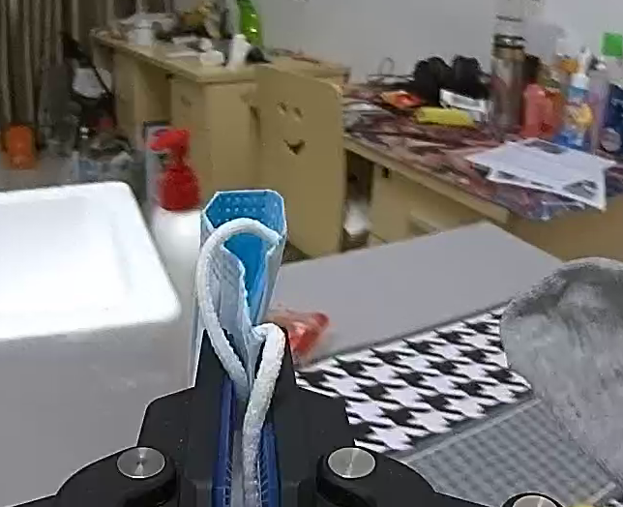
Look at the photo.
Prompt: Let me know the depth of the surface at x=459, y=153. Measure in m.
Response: about 1.085 m

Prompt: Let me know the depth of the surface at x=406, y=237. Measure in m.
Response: about 1.111 m

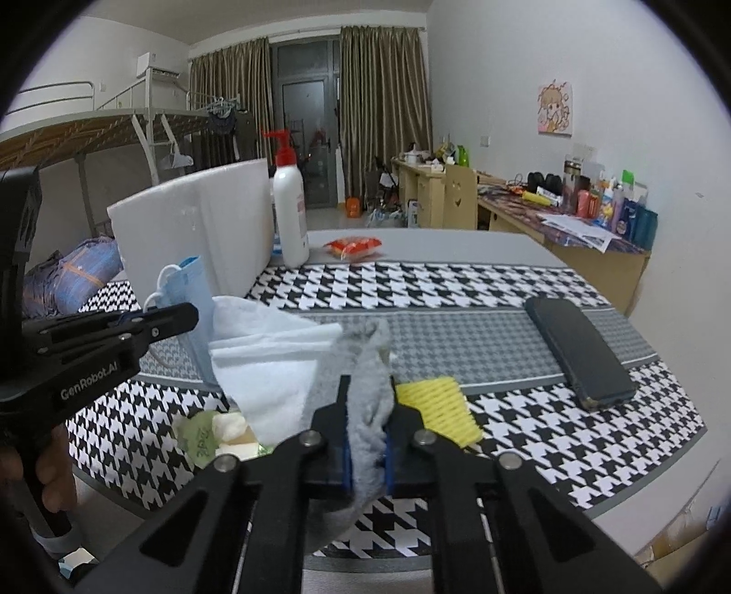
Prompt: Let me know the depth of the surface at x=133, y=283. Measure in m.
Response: about 0.276 m

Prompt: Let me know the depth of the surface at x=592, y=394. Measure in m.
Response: about 0.167 m

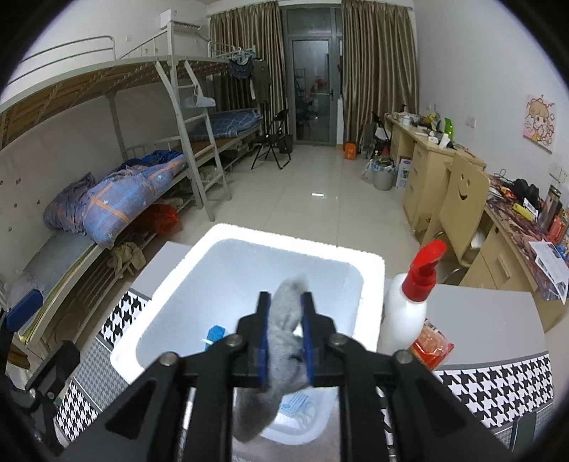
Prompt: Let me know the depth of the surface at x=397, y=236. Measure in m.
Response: about 1.602 m

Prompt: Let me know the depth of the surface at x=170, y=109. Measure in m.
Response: about 2.281 m

